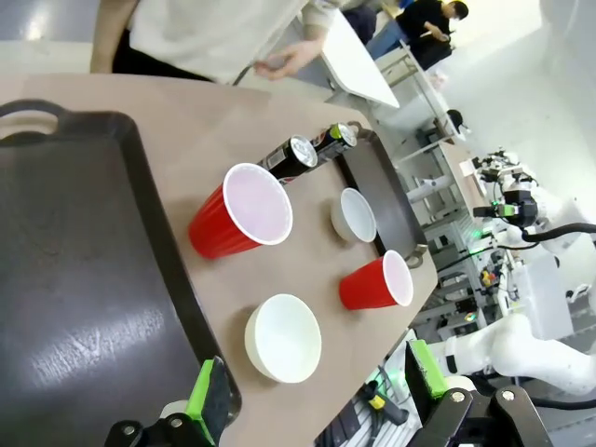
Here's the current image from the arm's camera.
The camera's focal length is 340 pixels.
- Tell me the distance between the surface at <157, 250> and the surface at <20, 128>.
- 0.22 metres
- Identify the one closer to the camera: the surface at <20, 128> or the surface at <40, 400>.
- the surface at <40, 400>
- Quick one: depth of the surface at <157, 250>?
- 0.38 metres
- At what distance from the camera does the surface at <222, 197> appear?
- 0.35 metres
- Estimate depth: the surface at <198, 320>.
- 0.37 metres
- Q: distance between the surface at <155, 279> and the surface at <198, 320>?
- 0.07 metres
